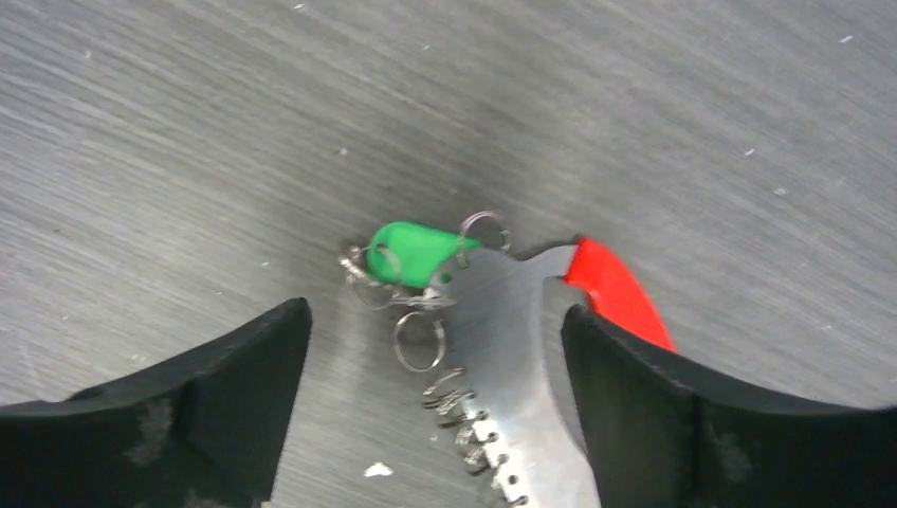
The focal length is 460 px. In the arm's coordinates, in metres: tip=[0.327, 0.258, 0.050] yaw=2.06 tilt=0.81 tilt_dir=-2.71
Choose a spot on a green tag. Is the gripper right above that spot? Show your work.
Green tag: pixel (421, 246)
Going straight down, the gripper lands at: (430, 301)
Gap right in the picture ~ -0.004 m
Gap up in the picture ~ 0.022 m
Picture right, in the arm's axes = (cos(yaw), sin(yaw)) = (cos(2.06), sin(2.06)) = (-0.470, 0.883)
Picture up, in the arm's axes = (-sin(yaw), cos(yaw)) = (-0.883, -0.470)
Move = gap right * picture right + gap up * picture up = -0.004 * (-0.470, 0.883) + 0.022 * (-0.883, -0.470) = (-0.018, -0.014) m
New position = tip + move = (0.327, 0.258) + (-0.018, -0.014) = (0.309, 0.244) m
Length of the move = sqrt((-0.018)**2 + (-0.014)**2) = 0.023 m
Lined up (within 0.02 m)? 0.023 >= 0.02, so no
